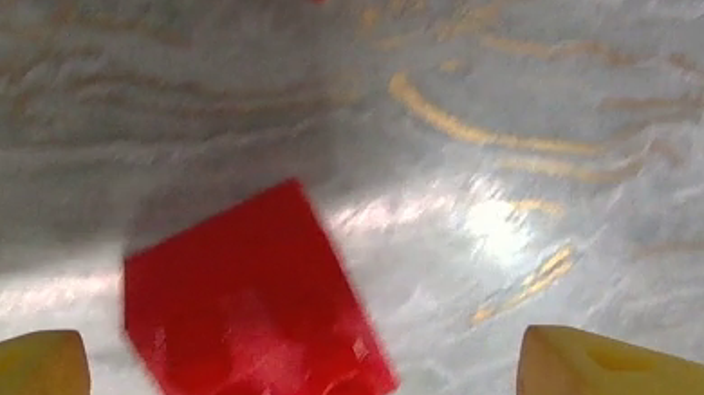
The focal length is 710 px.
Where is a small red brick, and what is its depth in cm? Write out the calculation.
Pixel: (255, 336)
Opposite edges: (157, 382), (351, 287)
Span in the image = √((351 - 157)² + (382 - 287)²) = 216 px
Real span ≈ 3.1 cm
Distance from the camera = focal length · real span / span in the image = 710 · 3.1 / 216 = 10.2 cm
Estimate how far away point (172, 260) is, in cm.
10.8
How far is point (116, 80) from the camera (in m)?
0.10
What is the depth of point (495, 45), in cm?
11.6
